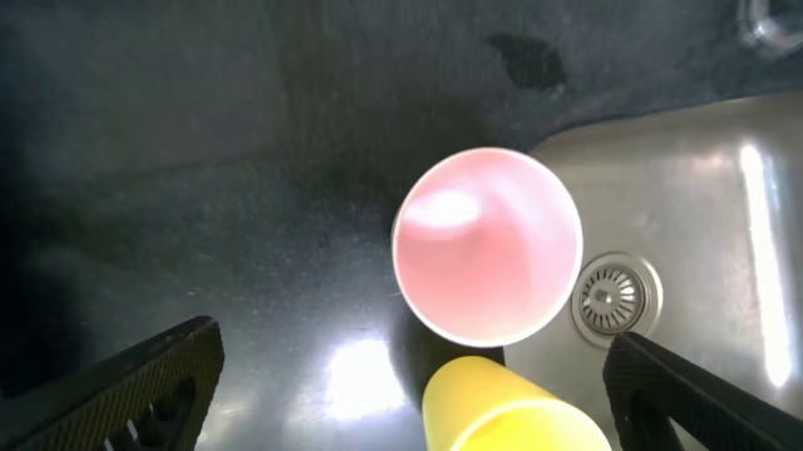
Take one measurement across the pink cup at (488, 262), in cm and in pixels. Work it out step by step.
Real size ~ 7.5 cm
Edge pixels: (488, 148), (488, 346)
Size in the image = 346 - 148 = 198 px
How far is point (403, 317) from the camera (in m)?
0.238
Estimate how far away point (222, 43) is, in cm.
22.0
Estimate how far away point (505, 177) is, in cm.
17.0
